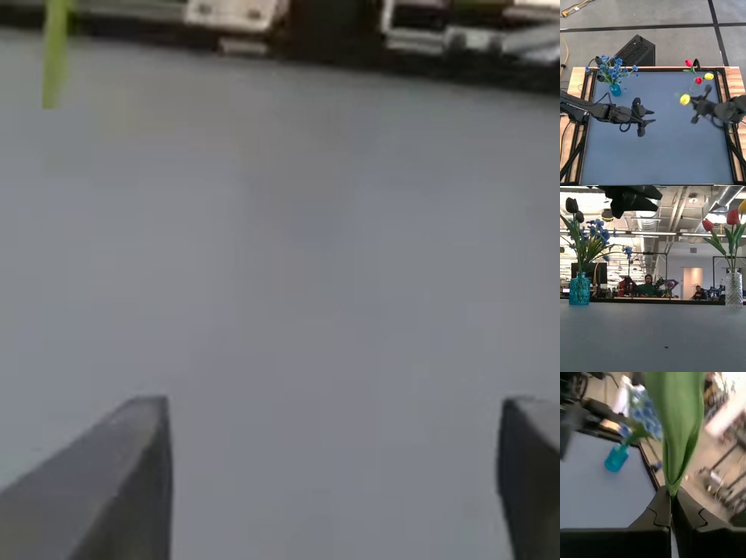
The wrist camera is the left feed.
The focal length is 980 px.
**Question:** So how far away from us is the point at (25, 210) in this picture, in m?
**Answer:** 0.467 m.

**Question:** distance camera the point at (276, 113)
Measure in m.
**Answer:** 0.537 m.

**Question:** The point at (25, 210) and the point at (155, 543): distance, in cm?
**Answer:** 39.3 cm.

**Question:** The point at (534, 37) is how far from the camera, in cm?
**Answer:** 56.2 cm.

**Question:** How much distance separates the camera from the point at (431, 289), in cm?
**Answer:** 44.3 cm.

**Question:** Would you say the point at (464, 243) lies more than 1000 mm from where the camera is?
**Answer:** No.

